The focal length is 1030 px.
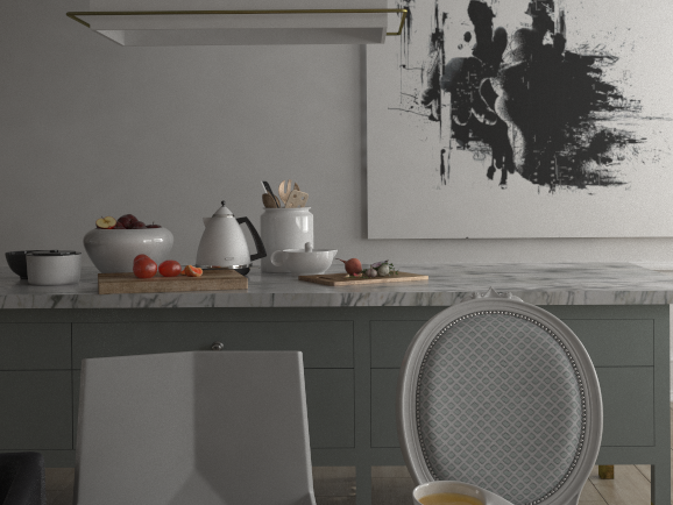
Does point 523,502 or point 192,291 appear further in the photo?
point 192,291

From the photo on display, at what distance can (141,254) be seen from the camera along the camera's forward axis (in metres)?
2.96

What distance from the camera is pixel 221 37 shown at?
3.48m

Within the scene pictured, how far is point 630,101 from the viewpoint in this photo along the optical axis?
181 inches

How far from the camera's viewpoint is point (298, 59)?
15.3 ft

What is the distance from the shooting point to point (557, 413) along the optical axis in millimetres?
1794

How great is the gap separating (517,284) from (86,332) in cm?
121

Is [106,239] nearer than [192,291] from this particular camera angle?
No

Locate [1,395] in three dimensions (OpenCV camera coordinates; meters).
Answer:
(-0.93, 0.39, 2.91)

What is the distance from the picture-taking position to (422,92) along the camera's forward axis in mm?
4619

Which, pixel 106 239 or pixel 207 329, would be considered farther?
pixel 106 239

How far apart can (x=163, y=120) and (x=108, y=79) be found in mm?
312

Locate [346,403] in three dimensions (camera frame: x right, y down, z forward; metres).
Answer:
(0.03, 0.41, 2.89)

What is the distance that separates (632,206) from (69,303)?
2.78 metres

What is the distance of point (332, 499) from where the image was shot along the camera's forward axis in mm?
3356

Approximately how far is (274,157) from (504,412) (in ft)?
9.95

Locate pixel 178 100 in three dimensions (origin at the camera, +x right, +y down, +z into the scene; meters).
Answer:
(-0.72, -0.69, 4.69)

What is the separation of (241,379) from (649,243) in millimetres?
3332

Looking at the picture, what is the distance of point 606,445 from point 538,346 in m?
1.18

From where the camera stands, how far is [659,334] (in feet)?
9.35

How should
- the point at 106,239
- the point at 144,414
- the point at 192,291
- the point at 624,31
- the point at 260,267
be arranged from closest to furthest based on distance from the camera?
the point at 144,414 → the point at 192,291 → the point at 106,239 → the point at 260,267 → the point at 624,31

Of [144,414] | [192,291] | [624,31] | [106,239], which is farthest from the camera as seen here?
[624,31]

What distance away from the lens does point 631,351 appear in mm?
2856
